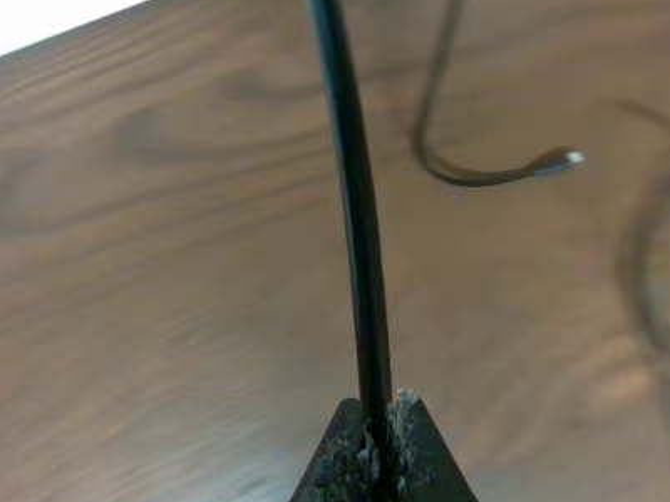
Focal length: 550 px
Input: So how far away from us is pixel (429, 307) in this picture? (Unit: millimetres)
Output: Approx. 333 mm
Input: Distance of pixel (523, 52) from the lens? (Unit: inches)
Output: Approx. 13.8 in
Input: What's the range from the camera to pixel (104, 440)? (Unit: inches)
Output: Approx. 12.7 in
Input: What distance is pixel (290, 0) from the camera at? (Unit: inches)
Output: Approx. 13.8 in
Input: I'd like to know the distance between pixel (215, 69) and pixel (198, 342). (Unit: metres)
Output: Approx. 0.169 m
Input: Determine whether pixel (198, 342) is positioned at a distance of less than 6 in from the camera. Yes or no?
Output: No
